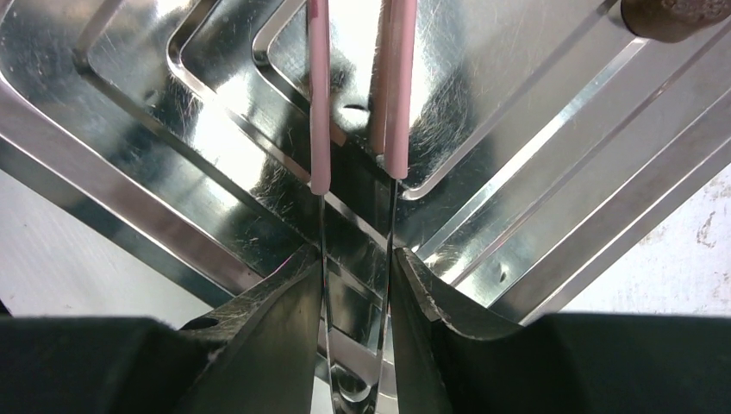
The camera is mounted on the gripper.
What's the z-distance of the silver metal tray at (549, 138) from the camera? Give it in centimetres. 15.8 cm
